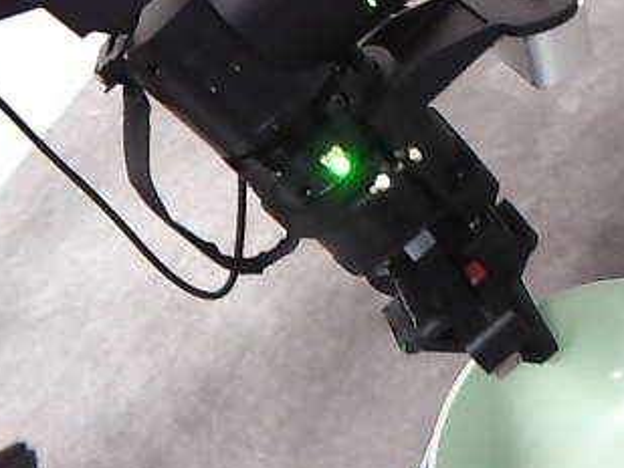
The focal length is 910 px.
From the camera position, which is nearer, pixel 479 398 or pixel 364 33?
pixel 364 33

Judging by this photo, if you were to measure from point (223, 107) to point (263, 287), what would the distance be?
0.294 metres

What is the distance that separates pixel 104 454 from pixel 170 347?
0.074 metres

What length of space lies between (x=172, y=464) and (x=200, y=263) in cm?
14.5

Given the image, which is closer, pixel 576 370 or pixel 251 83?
pixel 251 83

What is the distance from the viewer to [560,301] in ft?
1.109

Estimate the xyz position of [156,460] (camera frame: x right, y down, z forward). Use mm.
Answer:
(-87, 128, 517)

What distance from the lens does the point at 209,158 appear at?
0.677 meters

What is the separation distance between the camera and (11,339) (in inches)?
26.65

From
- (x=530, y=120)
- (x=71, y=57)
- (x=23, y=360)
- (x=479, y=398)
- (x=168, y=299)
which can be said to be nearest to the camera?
(x=479, y=398)

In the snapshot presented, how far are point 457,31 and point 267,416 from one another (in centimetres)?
27.9

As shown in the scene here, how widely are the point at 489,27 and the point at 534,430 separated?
0.163m

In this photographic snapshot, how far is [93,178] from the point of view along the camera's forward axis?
75.1cm

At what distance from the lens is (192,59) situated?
10.28 inches

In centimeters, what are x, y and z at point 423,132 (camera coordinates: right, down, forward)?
(3.5, -3.2, 28.2)

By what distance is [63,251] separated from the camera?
28.02 inches

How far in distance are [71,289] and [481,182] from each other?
1.452 ft

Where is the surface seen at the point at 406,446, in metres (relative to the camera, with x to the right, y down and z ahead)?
(0.045, 0.101, 0.426)

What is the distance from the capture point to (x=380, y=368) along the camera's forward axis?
46.5cm

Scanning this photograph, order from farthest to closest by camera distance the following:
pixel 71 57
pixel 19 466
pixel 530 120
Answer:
pixel 71 57
pixel 530 120
pixel 19 466

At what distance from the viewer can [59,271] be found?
0.697m

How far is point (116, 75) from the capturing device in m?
0.287

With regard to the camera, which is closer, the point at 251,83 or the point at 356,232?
the point at 251,83
